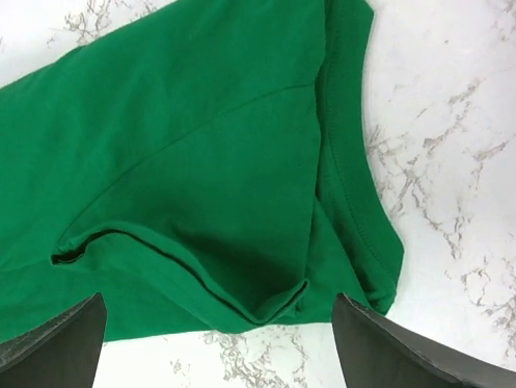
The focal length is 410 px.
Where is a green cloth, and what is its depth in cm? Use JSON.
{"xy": [174, 171], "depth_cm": 24.3}
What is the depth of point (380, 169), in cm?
22.7
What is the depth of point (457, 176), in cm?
21.9
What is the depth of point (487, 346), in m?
0.230
